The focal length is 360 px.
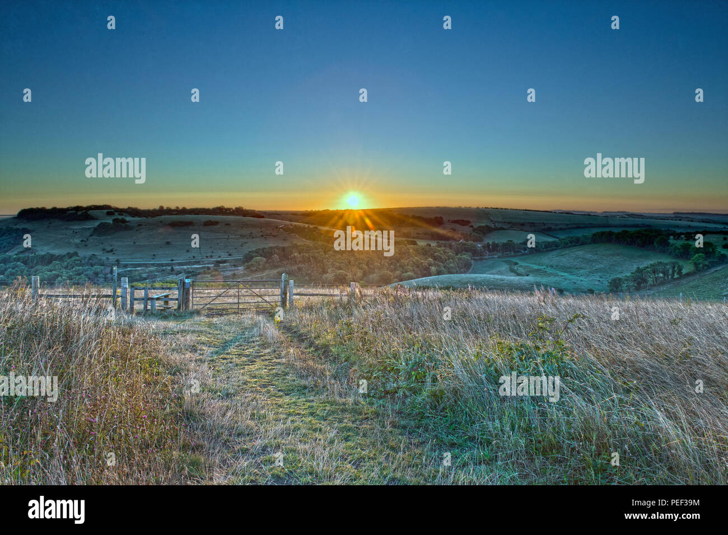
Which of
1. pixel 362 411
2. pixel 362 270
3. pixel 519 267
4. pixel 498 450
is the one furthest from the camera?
pixel 519 267

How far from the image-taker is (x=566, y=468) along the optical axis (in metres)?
3.62

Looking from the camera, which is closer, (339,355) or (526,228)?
(339,355)

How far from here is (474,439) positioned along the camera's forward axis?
4430 millimetres

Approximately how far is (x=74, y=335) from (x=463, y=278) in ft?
110

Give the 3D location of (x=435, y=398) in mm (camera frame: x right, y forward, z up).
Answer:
(1060, 5348, -1934)

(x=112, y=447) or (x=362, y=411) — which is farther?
(x=362, y=411)

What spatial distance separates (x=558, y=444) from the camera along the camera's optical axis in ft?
12.8

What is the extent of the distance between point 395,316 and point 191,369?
4.82 meters

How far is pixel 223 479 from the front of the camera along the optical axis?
3461 mm

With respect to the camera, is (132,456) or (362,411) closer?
(132,456)

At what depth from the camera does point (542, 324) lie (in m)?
6.38

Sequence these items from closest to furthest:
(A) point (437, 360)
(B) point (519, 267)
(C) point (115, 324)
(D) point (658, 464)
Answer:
(D) point (658, 464) < (A) point (437, 360) < (C) point (115, 324) < (B) point (519, 267)

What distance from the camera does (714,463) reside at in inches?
131

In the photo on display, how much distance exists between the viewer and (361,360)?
7434mm

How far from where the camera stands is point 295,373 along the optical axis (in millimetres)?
7320

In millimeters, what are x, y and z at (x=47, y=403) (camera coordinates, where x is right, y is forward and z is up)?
(-3536, 4055, -1523)

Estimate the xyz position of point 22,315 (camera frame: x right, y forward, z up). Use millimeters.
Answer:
(-5395, 5730, -756)

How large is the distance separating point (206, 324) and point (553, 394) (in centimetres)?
1255

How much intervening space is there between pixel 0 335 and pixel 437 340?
6.84 metres

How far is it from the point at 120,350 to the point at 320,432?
391 cm

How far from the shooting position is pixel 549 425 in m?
4.11

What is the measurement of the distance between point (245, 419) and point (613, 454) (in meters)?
4.22
